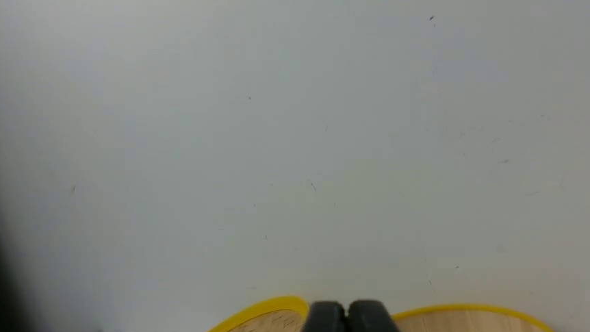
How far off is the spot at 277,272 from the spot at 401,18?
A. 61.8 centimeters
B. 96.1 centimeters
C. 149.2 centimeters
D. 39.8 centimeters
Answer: D
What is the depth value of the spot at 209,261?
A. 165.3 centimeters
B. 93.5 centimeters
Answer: B
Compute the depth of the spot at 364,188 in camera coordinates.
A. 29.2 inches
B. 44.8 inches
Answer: A
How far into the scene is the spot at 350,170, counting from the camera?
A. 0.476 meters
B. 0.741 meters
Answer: B
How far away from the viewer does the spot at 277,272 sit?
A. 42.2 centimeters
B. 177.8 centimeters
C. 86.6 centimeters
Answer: C
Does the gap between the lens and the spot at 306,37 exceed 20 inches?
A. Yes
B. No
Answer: A
